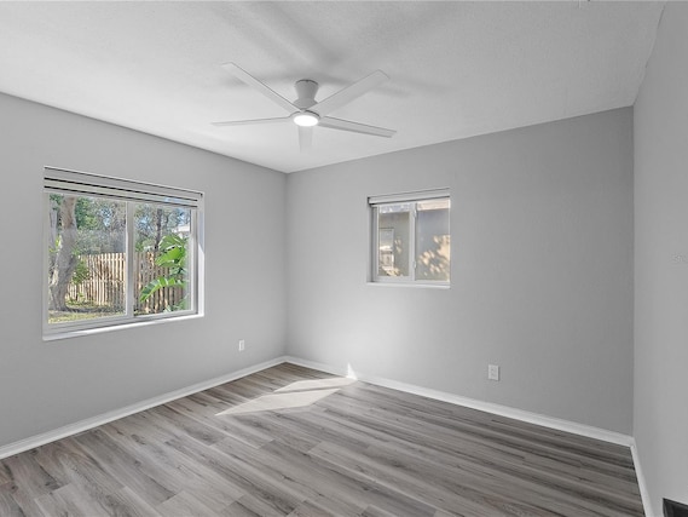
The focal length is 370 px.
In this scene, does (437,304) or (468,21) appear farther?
(437,304)

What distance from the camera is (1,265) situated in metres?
2.33

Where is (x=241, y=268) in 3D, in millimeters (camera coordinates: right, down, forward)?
(-1133, 105, 3998)

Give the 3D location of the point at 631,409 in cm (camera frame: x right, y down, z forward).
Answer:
(200, 105, 266)

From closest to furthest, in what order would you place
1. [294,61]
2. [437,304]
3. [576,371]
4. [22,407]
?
[294,61], [22,407], [576,371], [437,304]

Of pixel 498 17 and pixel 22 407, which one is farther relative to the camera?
pixel 22 407

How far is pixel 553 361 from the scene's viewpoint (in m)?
2.92

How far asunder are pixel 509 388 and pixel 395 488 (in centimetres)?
144

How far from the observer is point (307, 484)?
85.5 inches

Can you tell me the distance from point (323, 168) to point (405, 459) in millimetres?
3032

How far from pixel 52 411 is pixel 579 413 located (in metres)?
3.85

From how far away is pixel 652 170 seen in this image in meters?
1.97

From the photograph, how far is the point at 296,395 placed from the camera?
3.49m

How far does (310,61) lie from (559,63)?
1.38 meters

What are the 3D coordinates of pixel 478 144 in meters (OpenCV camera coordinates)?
(1.16, -0.99, 3.26)

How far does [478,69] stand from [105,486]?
3.22 m

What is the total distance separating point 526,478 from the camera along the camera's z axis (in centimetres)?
228

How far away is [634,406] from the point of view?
2.62 metres

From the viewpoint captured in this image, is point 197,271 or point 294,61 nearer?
point 294,61

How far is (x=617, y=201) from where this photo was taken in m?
2.69

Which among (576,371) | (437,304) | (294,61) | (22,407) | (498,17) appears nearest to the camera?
(498,17)

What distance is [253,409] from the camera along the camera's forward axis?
3.14 metres

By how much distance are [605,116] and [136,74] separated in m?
3.16
